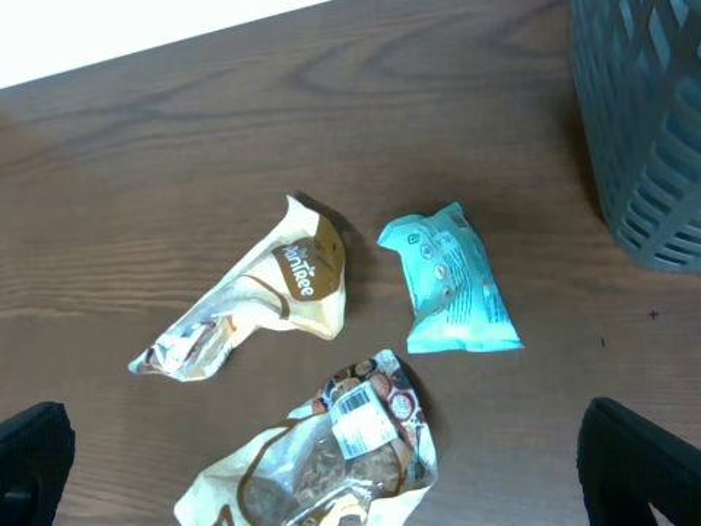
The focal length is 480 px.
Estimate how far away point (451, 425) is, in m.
0.349
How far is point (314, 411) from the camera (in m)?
0.377
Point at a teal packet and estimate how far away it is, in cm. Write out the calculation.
Pixel: (462, 319)
Endpoints: (429, 217), (465, 350)
Span in the image = √((465 - 429)² + (350 - 217)²) = 138 px
True span ≈ 10.2 cm
Depth = focal length · true span / span in the image = 480 · 10.2 / 138 = 35.5 cm
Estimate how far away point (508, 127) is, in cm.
40.8
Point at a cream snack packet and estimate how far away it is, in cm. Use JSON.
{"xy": [278, 292], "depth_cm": 37.7}
